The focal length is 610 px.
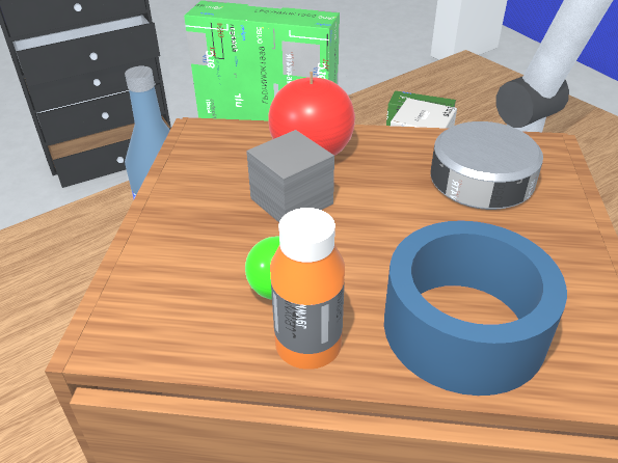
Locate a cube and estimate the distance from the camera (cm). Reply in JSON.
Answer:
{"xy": [291, 174], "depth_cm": 44.7}

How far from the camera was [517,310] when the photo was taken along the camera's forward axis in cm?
40.4

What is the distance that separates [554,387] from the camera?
1.196ft

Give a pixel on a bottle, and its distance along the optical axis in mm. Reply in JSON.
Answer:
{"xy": [307, 290], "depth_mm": 330}

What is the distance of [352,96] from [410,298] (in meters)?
0.944

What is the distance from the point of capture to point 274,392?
362mm

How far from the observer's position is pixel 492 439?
35.4cm

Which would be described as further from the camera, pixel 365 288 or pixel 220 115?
pixel 220 115

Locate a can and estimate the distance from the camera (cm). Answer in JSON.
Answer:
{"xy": [486, 165], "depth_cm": 47.6}

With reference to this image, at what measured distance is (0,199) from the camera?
8.288 feet

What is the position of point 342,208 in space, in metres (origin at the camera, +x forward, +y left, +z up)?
(0.494, -0.027, 0.019)

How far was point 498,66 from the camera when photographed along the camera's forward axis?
1333 mm

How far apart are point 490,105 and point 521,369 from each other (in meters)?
0.946

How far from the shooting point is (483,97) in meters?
1.233

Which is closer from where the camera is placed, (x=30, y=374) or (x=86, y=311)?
(x=86, y=311)

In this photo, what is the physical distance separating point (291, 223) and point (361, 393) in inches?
4.45

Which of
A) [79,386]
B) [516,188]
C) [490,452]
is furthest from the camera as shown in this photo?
[516,188]

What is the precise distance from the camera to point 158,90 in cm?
265.0

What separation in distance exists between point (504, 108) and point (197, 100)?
18.19 inches

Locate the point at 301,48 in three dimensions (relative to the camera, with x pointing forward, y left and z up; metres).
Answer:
(0.835, 0.010, 0.251)
